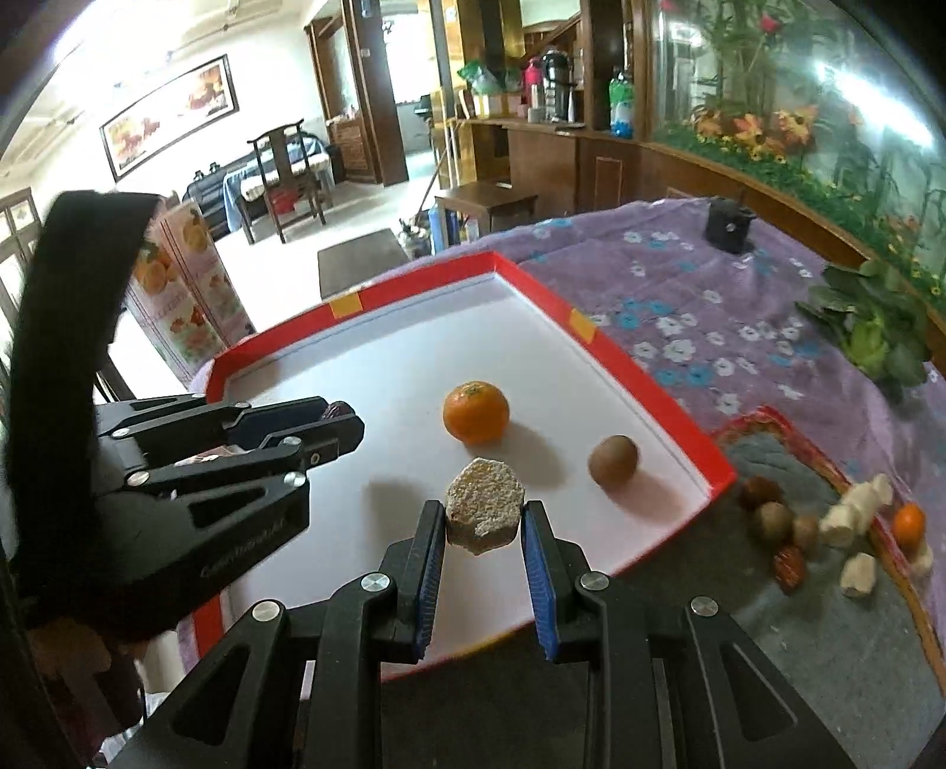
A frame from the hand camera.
Determine whether the round orange at (478, 407) is wider than 3 inches. Nope
How much distance separates the camera from the kiwi at (612, 463), in inches? 6.2 inches
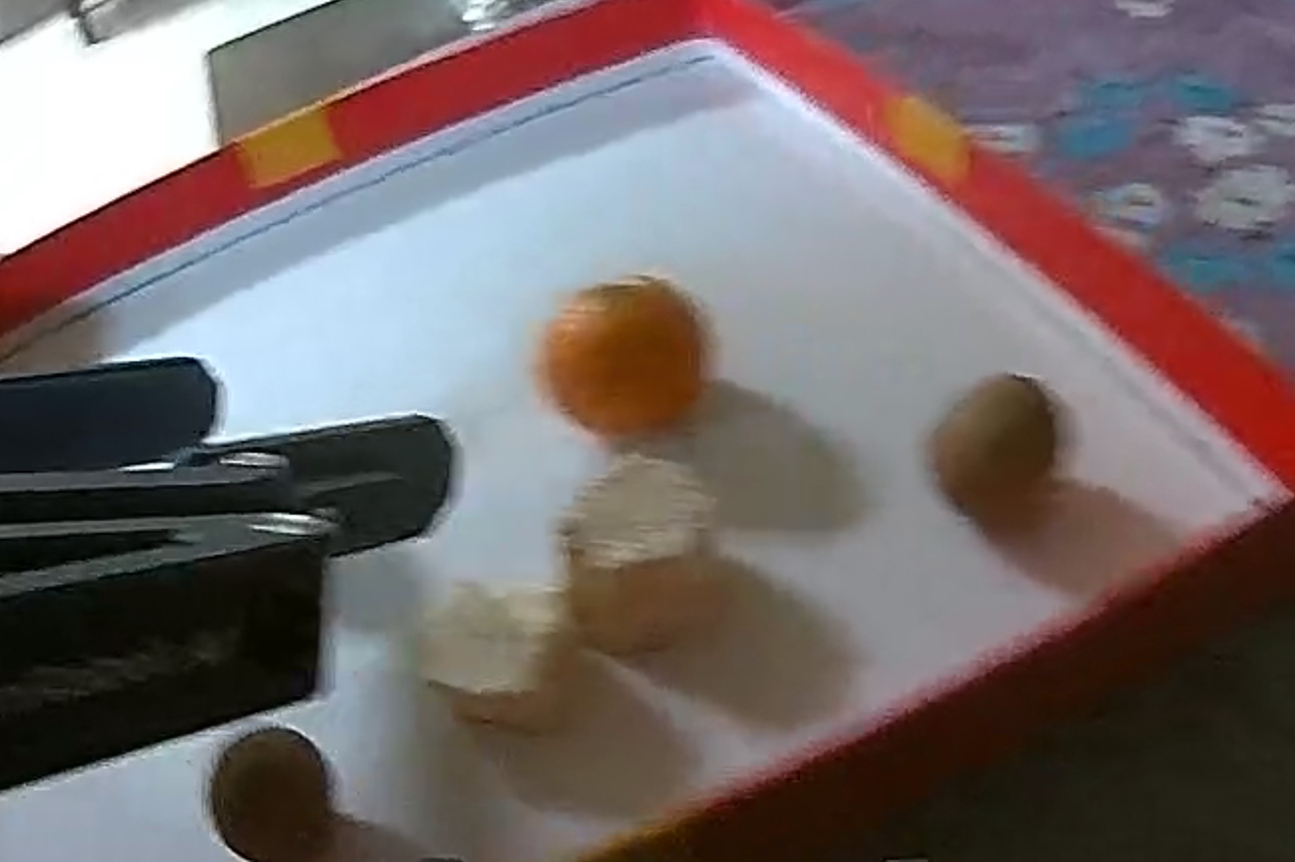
Determine whether the beige chunk at (645, 579) is wider than 0.5 inches. Yep
How much distance separates the camera from the orange at (623, 354), in inches? 8.8 inches
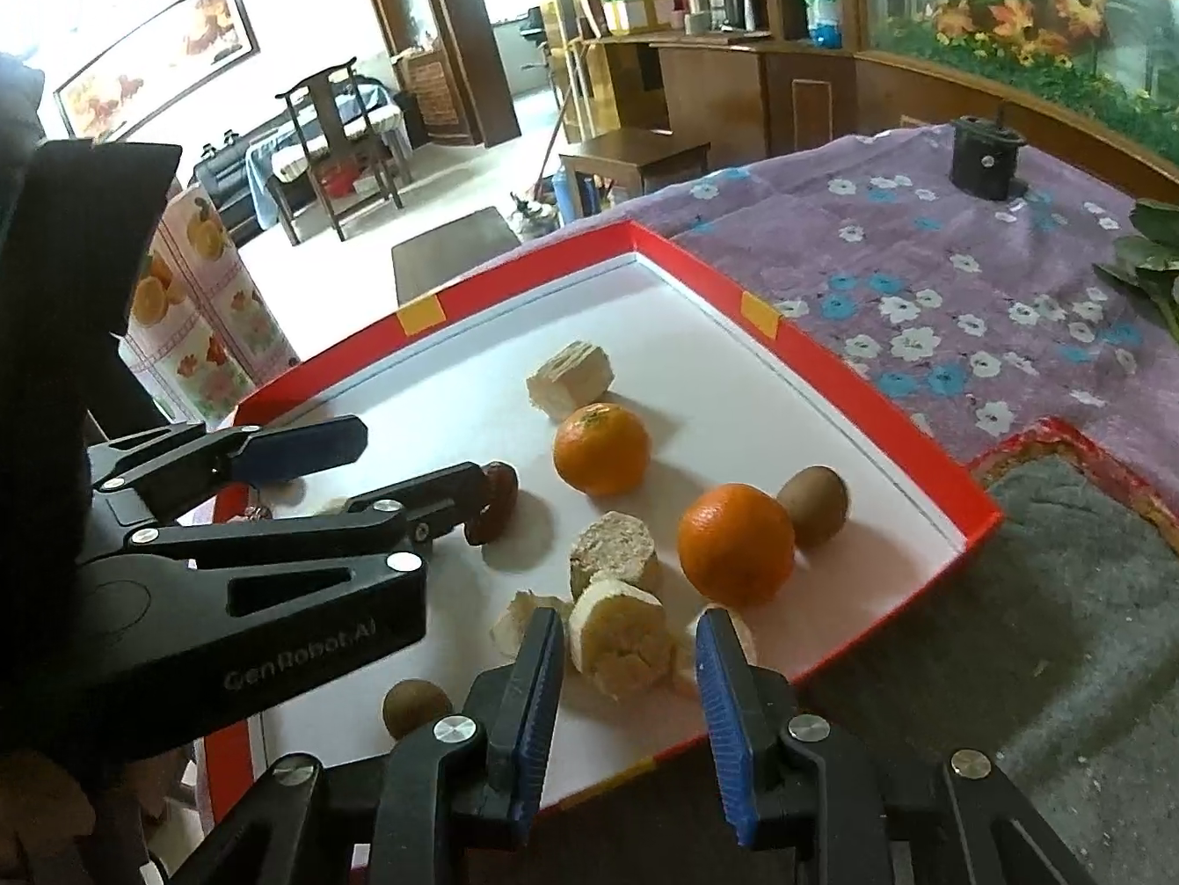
Determine whether the orange at (735, 537) is wider than 0.66 inches. Yep
How much distance separates the camera from the orange at (735, 537), in inches? 5.7 inches
